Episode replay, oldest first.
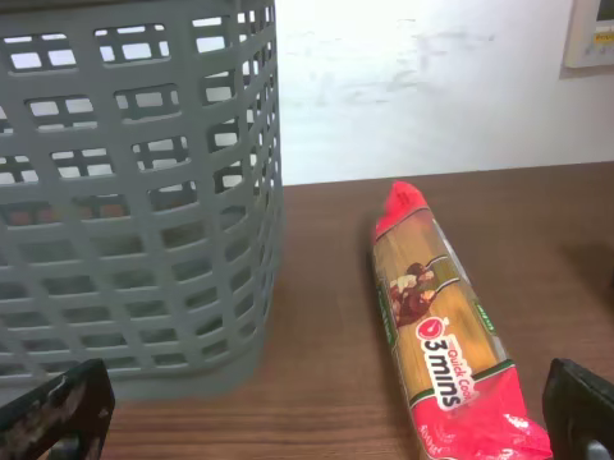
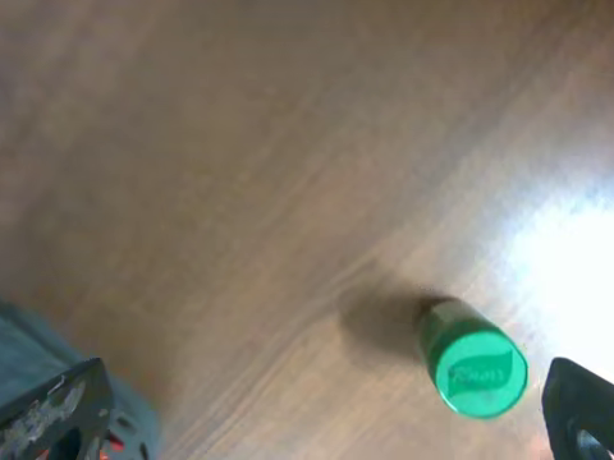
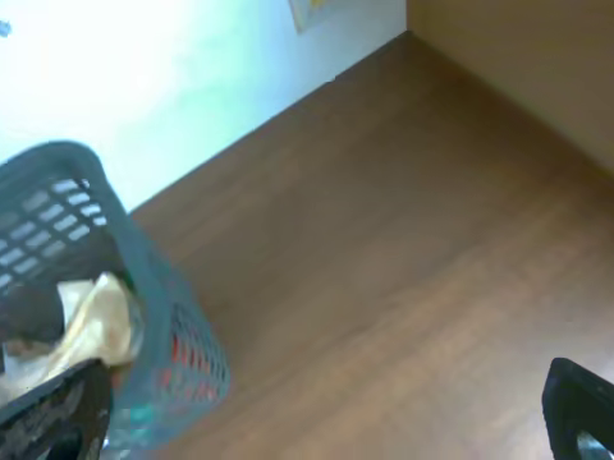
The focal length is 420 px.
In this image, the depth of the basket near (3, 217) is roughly 0.467 meters.
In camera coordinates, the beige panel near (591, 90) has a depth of 0.540 meters.
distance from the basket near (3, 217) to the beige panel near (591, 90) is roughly 0.744 meters
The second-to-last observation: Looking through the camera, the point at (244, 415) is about 0.389 meters away.
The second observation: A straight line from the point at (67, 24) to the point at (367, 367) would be 0.401 meters long.
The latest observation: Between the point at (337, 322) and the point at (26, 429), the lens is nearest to the point at (26, 429).
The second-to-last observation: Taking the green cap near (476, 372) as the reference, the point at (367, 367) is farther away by 0.091 meters.
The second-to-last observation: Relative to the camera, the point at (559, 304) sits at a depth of 0.356 meters.
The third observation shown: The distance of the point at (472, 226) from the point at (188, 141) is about 0.483 meters.
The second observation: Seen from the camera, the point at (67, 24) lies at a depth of 0.368 meters.
